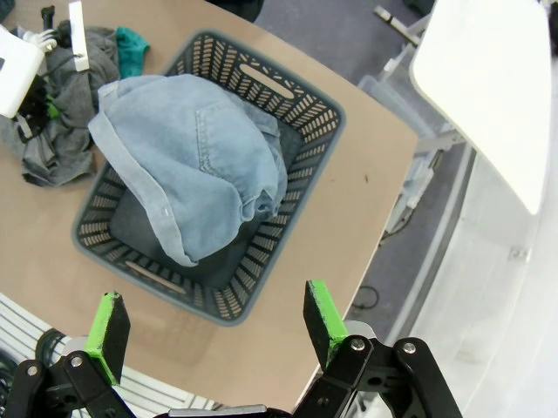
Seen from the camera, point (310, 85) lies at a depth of 364mm.
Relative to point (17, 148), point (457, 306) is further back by 1031mm.
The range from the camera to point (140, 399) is 494mm.
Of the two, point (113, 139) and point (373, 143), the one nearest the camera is point (113, 139).
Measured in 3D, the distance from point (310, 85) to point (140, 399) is 608mm.
